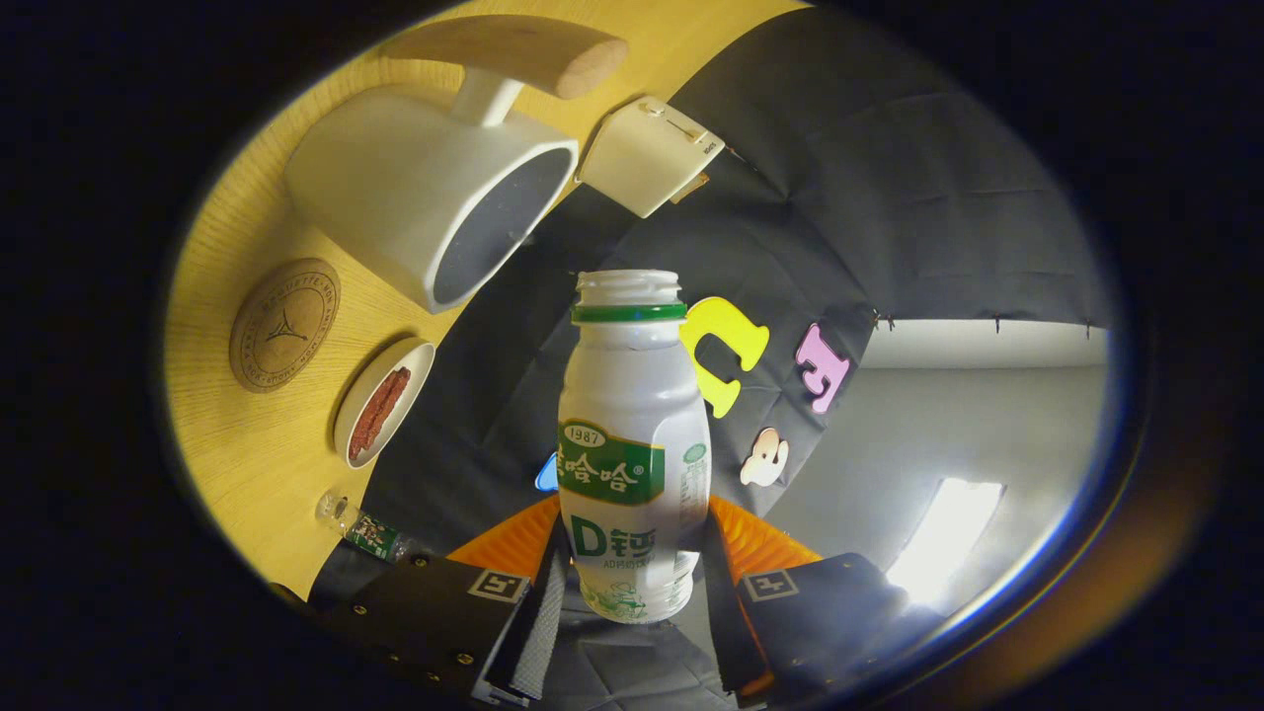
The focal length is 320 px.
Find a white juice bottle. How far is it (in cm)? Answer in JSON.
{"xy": [634, 435], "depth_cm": 9.1}
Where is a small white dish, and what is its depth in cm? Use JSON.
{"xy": [401, 358], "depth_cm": 26.7}
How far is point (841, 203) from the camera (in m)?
0.819
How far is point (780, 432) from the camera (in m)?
1.183
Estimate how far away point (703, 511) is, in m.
0.113
